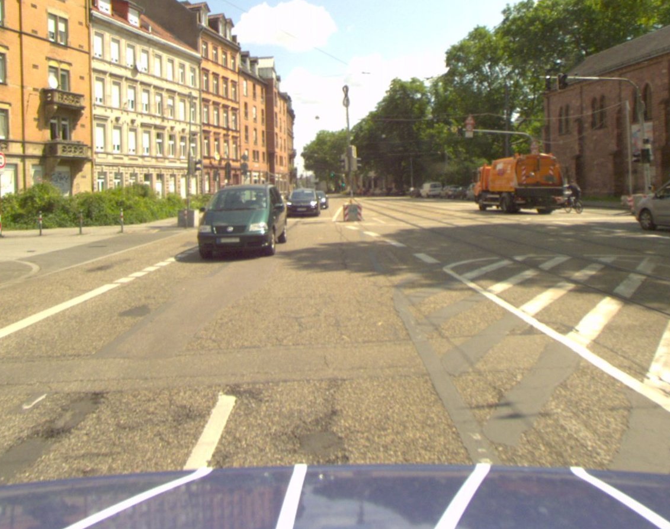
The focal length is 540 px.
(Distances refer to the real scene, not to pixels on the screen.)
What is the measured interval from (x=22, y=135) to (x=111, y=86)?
9282 mm

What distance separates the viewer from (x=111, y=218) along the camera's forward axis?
23990 millimetres

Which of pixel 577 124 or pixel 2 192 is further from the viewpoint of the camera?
pixel 577 124

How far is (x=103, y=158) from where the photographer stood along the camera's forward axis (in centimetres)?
3848

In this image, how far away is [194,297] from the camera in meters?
8.68

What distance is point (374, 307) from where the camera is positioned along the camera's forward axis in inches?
327

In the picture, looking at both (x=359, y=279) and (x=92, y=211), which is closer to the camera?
(x=359, y=279)

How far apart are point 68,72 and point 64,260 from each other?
1059 inches

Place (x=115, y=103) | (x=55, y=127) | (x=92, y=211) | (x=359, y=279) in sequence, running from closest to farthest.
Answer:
(x=359, y=279)
(x=92, y=211)
(x=55, y=127)
(x=115, y=103)

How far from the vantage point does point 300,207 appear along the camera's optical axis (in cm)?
2933

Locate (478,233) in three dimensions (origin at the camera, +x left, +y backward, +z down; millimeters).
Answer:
(-5113, -19932, -1206)

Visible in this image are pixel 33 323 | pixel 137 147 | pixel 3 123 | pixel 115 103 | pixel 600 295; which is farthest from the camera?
pixel 137 147

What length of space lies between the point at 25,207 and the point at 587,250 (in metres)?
23.4

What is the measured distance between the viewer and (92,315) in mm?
7691

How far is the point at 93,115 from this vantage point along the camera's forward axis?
3693 cm

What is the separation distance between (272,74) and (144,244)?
56466 millimetres

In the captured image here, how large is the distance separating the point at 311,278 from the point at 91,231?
50.9 feet

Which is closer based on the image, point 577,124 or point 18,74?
point 18,74

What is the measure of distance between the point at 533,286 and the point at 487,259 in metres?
3.57

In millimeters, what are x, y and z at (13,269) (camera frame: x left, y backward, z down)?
(7651, -12419, 113)

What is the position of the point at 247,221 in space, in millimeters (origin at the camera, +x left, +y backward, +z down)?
(2051, -12199, -999)

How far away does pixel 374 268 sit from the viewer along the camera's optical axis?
11985 mm

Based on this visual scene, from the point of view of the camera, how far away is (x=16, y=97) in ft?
102
